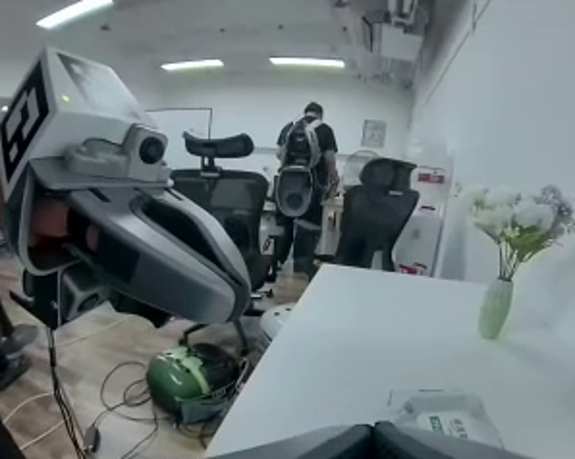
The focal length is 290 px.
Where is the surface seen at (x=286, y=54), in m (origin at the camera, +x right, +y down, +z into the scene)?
(-0.135, -3.141, 5.107)

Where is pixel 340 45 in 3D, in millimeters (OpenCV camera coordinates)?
(762, -3224, 4750)

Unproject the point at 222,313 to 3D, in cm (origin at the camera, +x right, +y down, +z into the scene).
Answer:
(-3.3, 4.1, 14.4)

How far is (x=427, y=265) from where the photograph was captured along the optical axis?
2.184 metres

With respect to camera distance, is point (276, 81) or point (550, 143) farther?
point (276, 81)

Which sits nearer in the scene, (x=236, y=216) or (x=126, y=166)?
(x=126, y=166)

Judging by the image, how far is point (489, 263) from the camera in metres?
1.057

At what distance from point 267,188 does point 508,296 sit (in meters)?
1.322

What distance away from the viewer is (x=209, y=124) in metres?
3.864

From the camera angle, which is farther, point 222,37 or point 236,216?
point 222,37

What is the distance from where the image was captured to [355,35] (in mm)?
4025

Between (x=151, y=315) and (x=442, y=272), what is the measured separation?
6.903 ft

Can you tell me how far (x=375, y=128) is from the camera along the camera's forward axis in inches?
202.21

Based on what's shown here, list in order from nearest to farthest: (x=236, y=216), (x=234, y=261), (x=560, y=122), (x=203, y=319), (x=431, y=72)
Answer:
(x=203, y=319)
(x=234, y=261)
(x=560, y=122)
(x=236, y=216)
(x=431, y=72)

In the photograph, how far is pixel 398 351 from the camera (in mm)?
462

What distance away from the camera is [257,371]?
423mm

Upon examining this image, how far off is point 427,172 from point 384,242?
2.042ft

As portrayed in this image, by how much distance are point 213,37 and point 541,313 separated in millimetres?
6017

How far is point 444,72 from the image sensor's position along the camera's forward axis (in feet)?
8.635

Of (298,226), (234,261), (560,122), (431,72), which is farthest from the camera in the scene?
(431,72)

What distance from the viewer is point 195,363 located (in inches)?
49.96

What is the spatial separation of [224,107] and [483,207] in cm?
589.0

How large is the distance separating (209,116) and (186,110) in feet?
1.207
